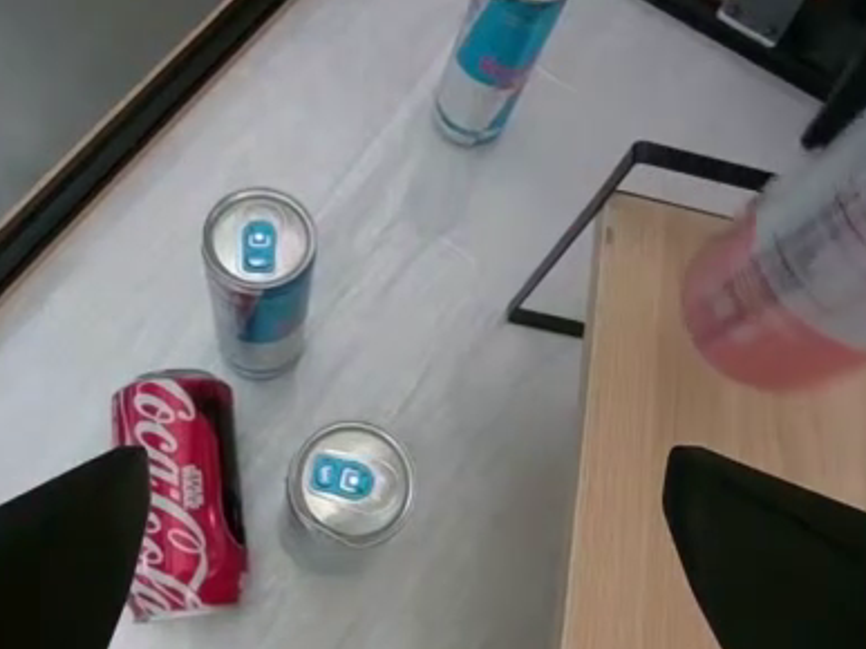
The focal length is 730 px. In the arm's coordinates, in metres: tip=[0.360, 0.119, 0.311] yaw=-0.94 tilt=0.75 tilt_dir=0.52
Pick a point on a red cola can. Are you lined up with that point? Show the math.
Red cola can: pixel (175, 401)
Spot straight below the gripper: (297, 603)
Error right in the image: about -0.067 m
Error up in the image: about 0.092 m
Image right, in the arm's axes = (cos(yaw), sin(yaw)) = (cos(-0.94), sin(-0.94)) = (0.590, -0.808)
Image up, in the arm's axes = (-sin(yaw), cos(yaw)) = (0.808, 0.590)
Move = error right * image right + error up * image up = -0.067 * (0.590, -0.808) + 0.092 * (0.808, 0.590) = (0.035, 0.108) m
New position = tip + move = (0.360, 0.119) + (0.035, 0.108) = (0.395, 0.227) m
Length of the move = sqrt(0.035^2 + 0.108^2) = 0.114 m
Lined up (within 0.02 m)? 0.114 >= 0.02, so no
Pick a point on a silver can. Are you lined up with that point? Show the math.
Silver can: pixel (260, 231)
Spot straight below the gripper: (297, 603)
Error right in the image: about -0.026 m
Error up in the image: about 0.150 m
Image right, in the arm's axes = (cos(yaw), sin(yaw)) = (cos(-0.94), sin(-0.94)) = (0.590, -0.808)
Image up, in the arm's axes = (-sin(yaw), cos(yaw)) = (0.808, 0.590)
Move = error right * image right + error up * image up = -0.026 * (0.590, -0.808) + 0.150 * (0.808, 0.590) = (0.106, 0.110) m
New position = tip + move = (0.360, 0.119) + (0.106, 0.110) = (0.466, 0.229) m
Length of the move = sqrt(0.106^2 + 0.110^2) = 0.153 m
Lined up (within 0.02 m)? 0.153 >= 0.02, so no
